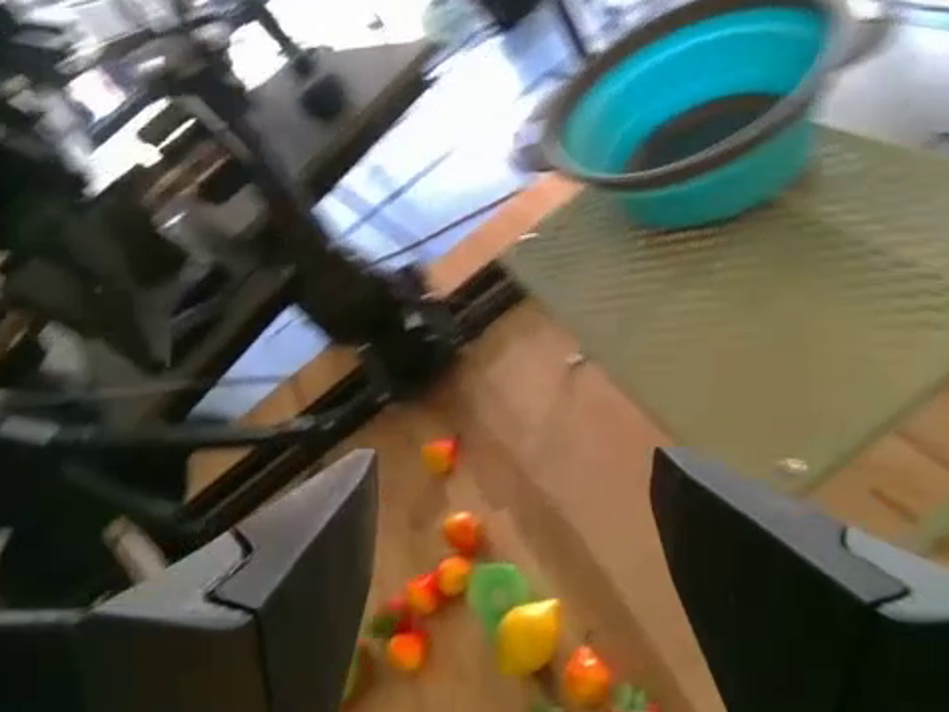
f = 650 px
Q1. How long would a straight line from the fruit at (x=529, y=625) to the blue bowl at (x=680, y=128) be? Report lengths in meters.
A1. I'd say 0.397 meters.

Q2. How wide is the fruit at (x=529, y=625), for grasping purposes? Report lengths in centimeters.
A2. I'd say 4.3 centimeters.

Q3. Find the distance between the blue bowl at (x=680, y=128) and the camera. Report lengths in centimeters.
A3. It's about 50.6 centimeters away.

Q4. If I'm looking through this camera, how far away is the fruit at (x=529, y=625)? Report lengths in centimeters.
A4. 46.6 centimeters.

